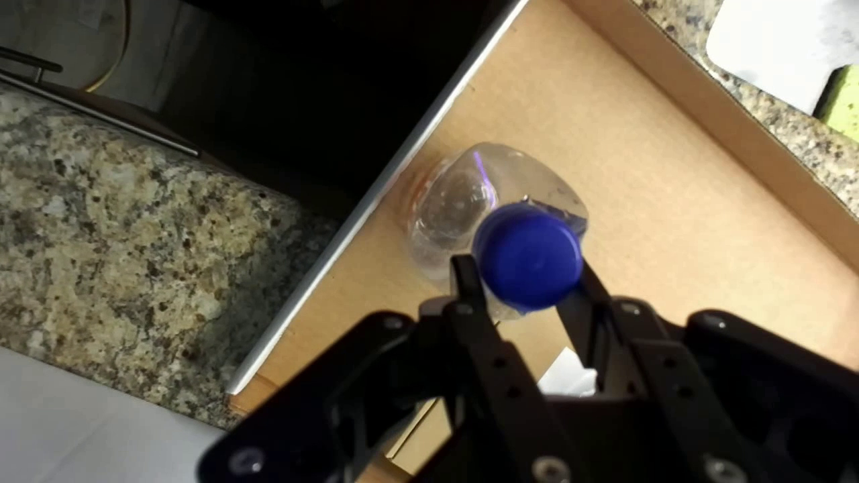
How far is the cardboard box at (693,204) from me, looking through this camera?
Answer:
0.349 metres.
